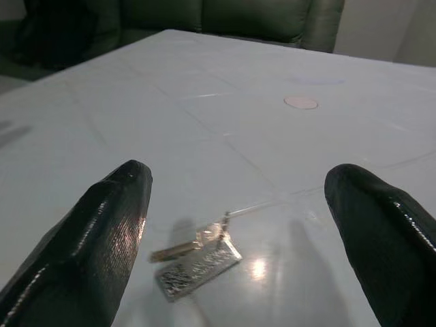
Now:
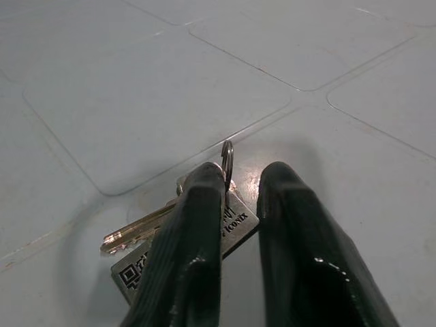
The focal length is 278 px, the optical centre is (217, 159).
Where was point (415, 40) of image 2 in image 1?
hidden
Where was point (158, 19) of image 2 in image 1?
[203, 129]
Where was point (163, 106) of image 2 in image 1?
[195, 186]
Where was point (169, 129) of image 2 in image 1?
[196, 201]
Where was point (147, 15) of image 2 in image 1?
[197, 124]
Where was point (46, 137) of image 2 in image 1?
hidden
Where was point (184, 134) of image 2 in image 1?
[204, 205]
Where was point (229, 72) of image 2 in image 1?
[240, 173]
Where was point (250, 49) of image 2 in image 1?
[257, 160]
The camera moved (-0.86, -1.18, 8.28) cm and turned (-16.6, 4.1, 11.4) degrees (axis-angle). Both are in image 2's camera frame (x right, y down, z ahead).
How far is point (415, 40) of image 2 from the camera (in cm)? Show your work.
Same point in image 1: hidden, so can't triangulate
Depth ~ 16.9 cm
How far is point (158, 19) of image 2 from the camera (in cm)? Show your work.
Same point in image 1: (203, 129)
Lens distortion: small
Corrected for the turn = (203, 129) rotated by (16.6, -4.1, -11.4) degrees = (166, 48)
Parallax in y = 48 - 19 = 29 px
Pixels from centre = 48 - 159 = -111 px
Depth = (focal length * move down - pixels from centre * move ahead) / parallax = (278 * (-1.18) - (-111) * 8.28) / 29 = (-328.04 - (-919.08)) / 29 = 591.04 / 29 = 20.4 cm
